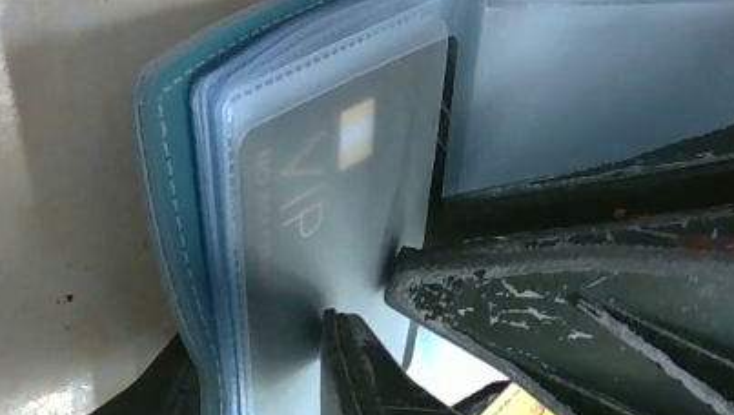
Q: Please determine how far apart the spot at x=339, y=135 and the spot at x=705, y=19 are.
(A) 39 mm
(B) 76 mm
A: (B)
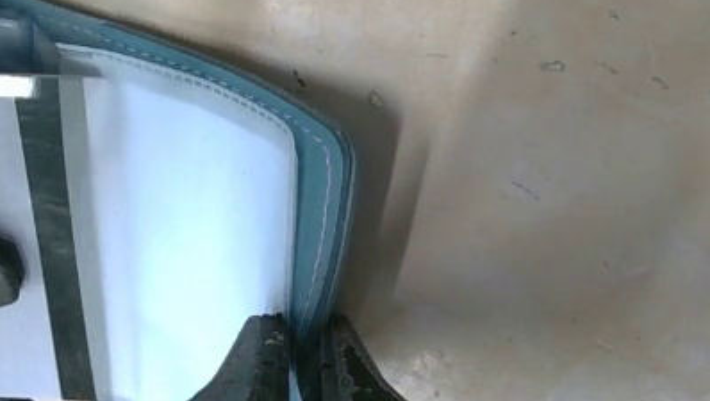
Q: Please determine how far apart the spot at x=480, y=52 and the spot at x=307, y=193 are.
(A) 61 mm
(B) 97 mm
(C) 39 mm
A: (C)
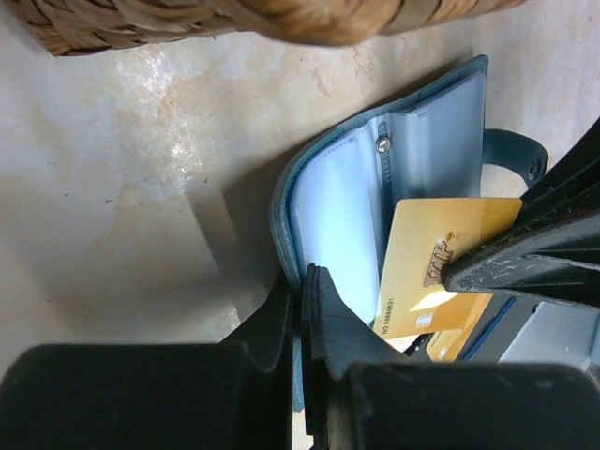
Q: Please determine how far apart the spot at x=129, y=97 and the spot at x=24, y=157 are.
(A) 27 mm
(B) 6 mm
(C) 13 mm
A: (A)
